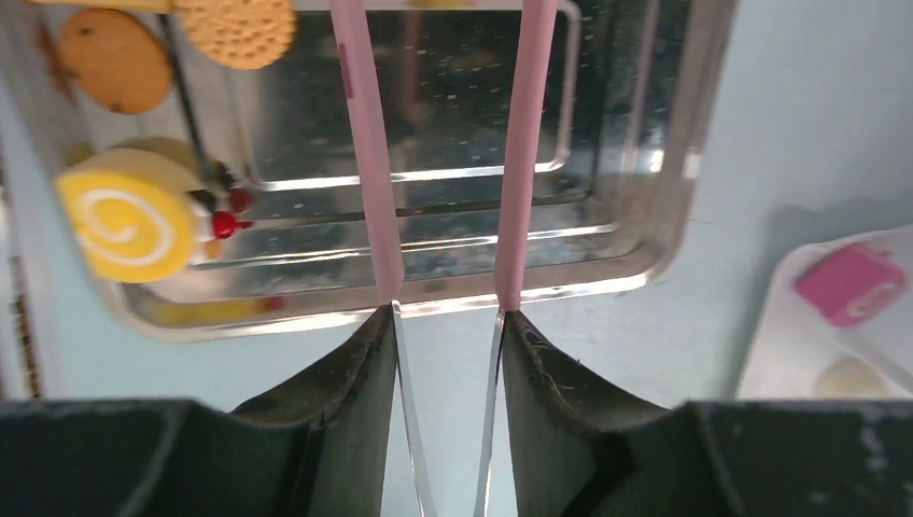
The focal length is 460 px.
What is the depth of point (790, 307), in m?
0.372
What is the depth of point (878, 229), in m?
0.356
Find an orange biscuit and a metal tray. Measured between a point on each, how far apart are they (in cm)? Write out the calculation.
Orange biscuit: pixel (112, 53), depth: about 20.2 cm
Metal tray: pixel (638, 49), depth: about 25.6 cm
Difference across the image: about 25.4 cm
Depth difference = 25.6 - 20.2 = 5.4 cm
Distance = sqrt(difference across the image^2 + depth difference^2) = sqrt(25.4^2 + 5.4^2) = 26.0 cm
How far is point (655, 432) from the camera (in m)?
0.041
